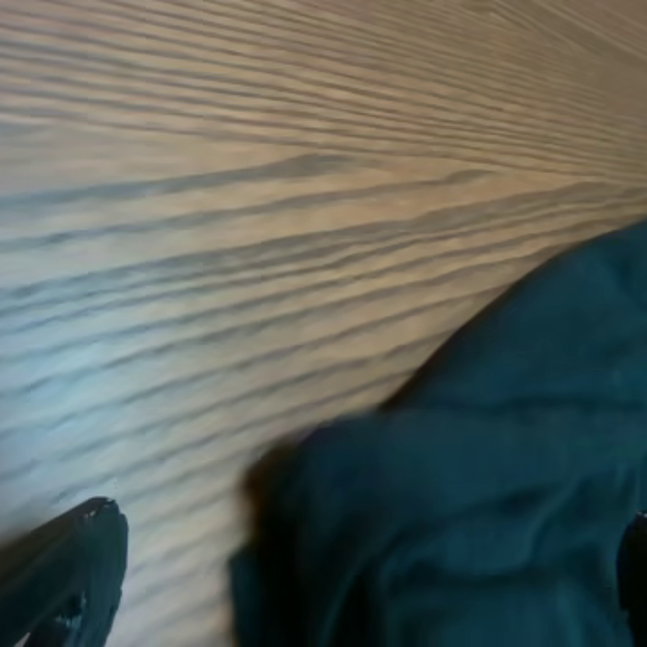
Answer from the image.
lateral move to align with the cloth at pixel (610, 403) (cm; use signs: + is right)	8.4
the cloth ahead of fingertips along the gripper's axis (cm)	10.4
